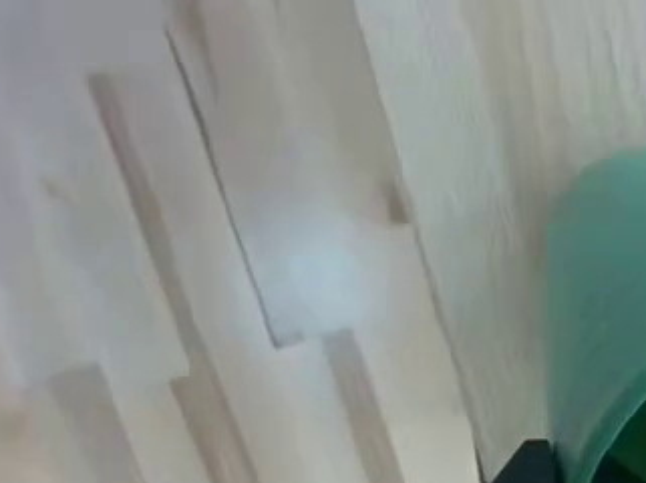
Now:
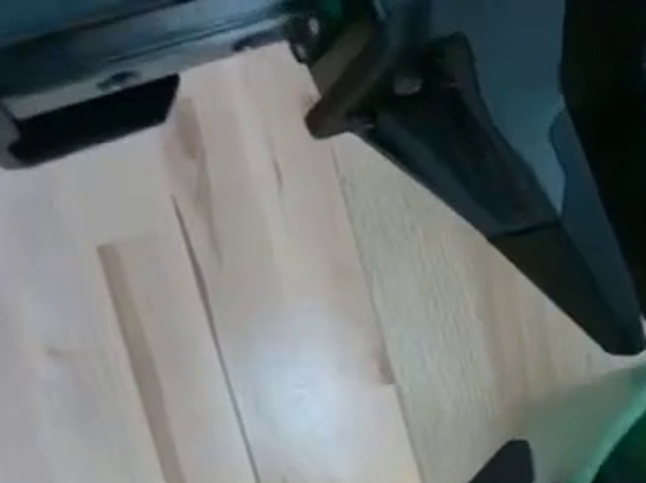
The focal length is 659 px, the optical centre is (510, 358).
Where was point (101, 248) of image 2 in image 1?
[93, 78]
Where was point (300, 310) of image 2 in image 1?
[305, 146]
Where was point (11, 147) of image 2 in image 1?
moved
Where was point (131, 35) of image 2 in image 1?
moved
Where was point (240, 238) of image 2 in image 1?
[238, 66]
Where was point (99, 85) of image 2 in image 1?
moved
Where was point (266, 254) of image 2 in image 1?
[266, 84]
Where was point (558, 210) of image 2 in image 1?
moved
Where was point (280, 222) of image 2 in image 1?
[280, 48]
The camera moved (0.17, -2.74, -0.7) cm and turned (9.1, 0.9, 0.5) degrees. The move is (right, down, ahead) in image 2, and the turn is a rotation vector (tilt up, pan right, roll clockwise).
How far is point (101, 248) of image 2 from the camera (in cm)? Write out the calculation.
Match in image 1: (93, 78)
Lens distortion: too large to triangulate
Depth by eye ~ 33.9 cm
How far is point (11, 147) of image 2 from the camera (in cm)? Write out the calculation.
Match in image 1: it moved, so can't triangulate
Depth by eye ~ 8.9 cm
